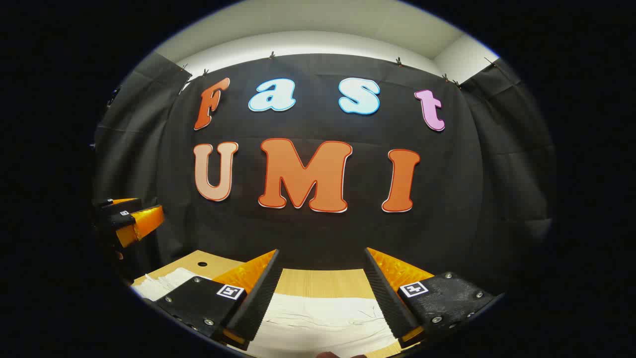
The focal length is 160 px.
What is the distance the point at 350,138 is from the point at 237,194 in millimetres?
515

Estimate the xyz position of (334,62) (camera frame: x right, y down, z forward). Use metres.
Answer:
(0.072, -0.654, 0.552)

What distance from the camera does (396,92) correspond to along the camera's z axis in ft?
1.858

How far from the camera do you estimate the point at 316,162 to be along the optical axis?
1.875 ft

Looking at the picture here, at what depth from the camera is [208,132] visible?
562 mm

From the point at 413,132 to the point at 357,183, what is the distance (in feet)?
1.240

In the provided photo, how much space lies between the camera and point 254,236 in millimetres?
602

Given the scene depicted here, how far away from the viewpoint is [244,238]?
60.3 centimetres

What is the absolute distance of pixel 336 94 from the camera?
569 millimetres

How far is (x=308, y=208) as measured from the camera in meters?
0.593

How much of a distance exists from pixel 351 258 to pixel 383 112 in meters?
0.752

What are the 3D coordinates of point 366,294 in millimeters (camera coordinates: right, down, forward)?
(183, 491, 451)

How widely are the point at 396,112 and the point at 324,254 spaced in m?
0.778

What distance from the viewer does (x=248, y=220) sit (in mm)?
592
